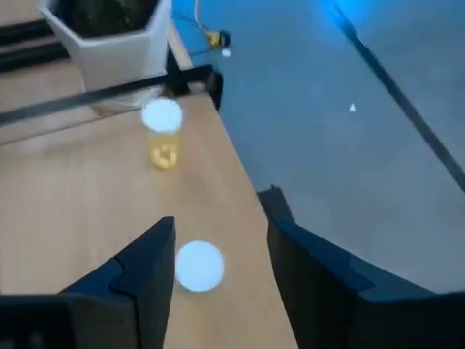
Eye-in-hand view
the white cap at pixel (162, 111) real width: 26 mm
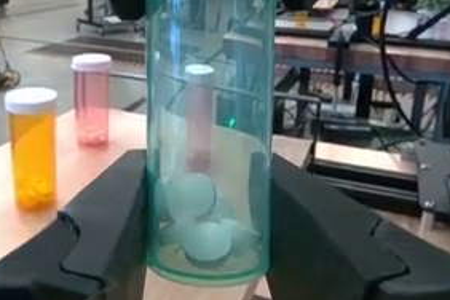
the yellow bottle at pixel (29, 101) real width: 22 mm
